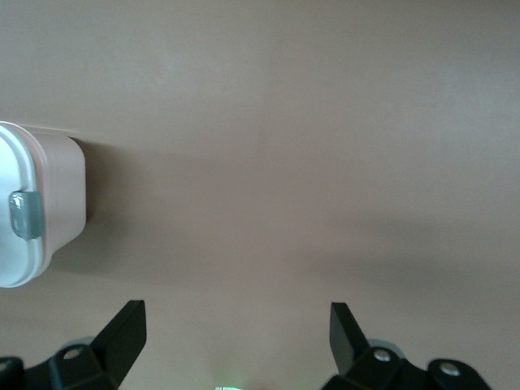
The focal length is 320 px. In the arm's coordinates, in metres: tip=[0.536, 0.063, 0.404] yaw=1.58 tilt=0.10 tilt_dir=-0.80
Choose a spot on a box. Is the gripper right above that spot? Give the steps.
Box: pixel (49, 202)
Spot straight below the gripper: (270, 187)
Gap right in the picture ≈ -0.316 m
Gap up in the picture ≈ -0.001 m
Picture right, in the arm's axes = (cos(yaw), sin(yaw)) = (cos(1.58), sin(1.58)) = (-0.009, 1.000)
Picture up, in the arm's axes = (-sin(yaw), cos(yaw)) = (-1.000, -0.009)
Move = gap right * picture right + gap up * picture up = -0.316 * (-0.009, 1.000) + (-0.001) * (-1.000, -0.009) = (0.004, -0.316) m
New position = tip + move = (0.536, 0.063) + (0.004, -0.316) = (0.540, -0.253) m
Distance to move = sqrt(0.004^2 + (-0.316)^2) = 0.316 m
Lined up (within 0.02 m)? 0.316 >= 0.02, so no
